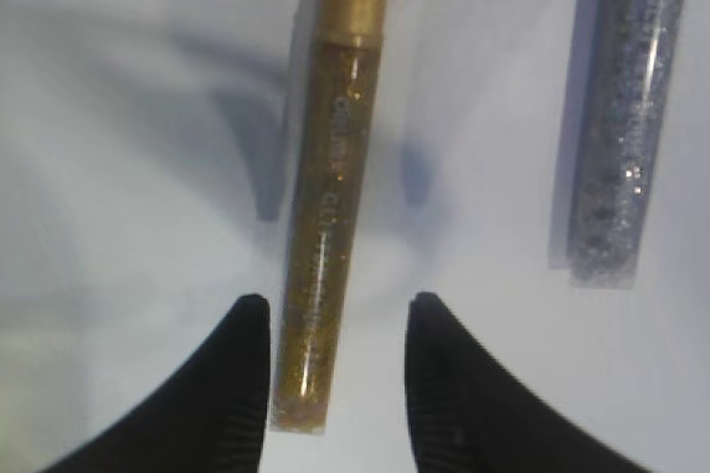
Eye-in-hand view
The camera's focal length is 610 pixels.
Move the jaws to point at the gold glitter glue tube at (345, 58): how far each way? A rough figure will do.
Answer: 0cm right, 5cm up
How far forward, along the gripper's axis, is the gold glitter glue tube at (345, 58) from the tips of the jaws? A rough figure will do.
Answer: 2cm
